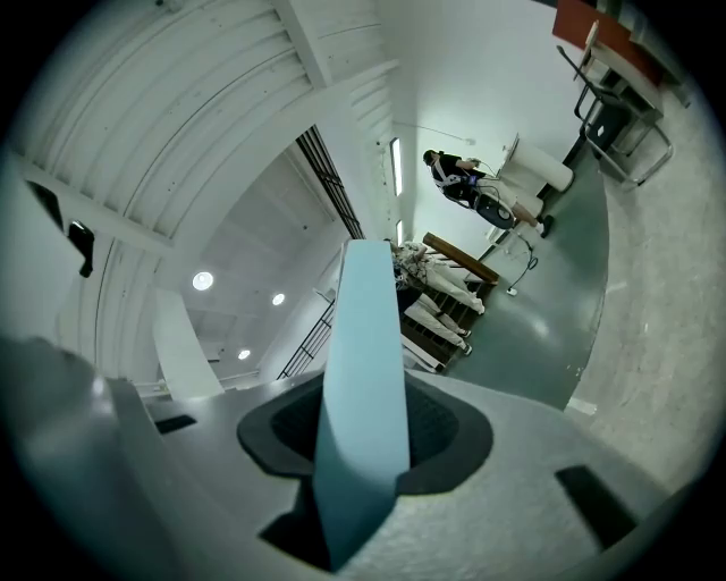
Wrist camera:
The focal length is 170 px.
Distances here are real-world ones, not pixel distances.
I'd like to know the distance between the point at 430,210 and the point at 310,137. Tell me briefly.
9.3 feet or so.
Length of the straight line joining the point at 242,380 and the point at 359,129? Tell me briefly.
Just about 30.2 feet.
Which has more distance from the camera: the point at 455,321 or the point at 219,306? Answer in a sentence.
The point at 219,306 is farther.
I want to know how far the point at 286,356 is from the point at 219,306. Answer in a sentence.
They're about 11.3 feet apart.
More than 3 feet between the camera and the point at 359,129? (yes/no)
yes
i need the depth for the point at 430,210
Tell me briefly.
Around 11.7 feet.
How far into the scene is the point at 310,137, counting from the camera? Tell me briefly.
Looks like 6.7 feet.
